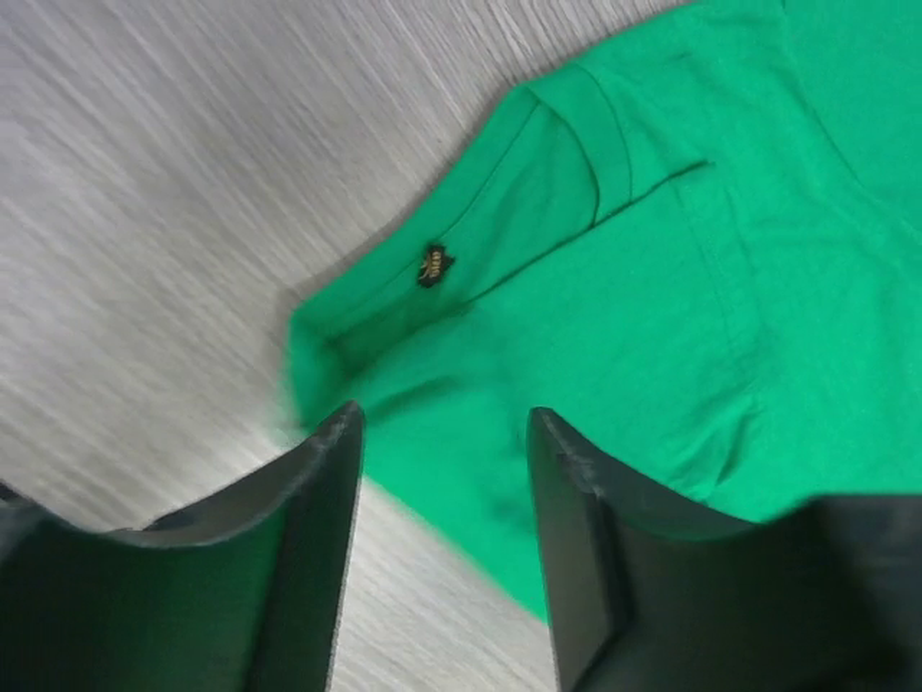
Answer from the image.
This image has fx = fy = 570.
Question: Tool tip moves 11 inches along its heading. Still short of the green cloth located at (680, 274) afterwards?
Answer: No.

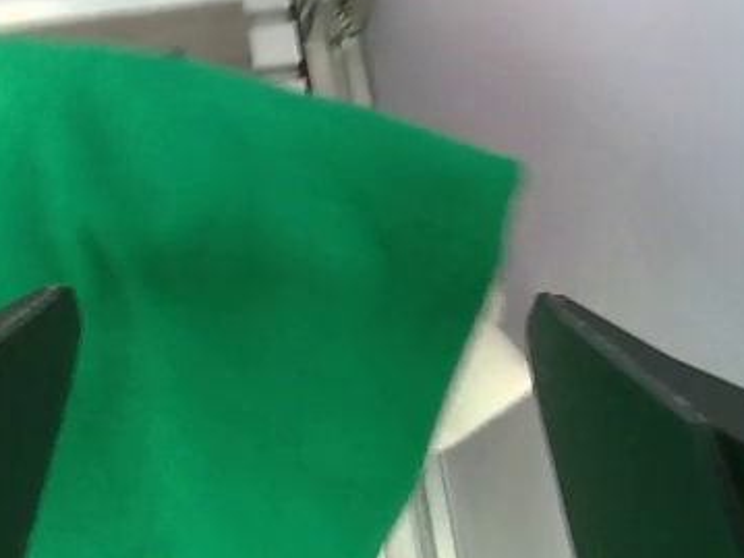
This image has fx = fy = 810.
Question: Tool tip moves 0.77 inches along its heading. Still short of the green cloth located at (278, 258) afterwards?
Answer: Yes.

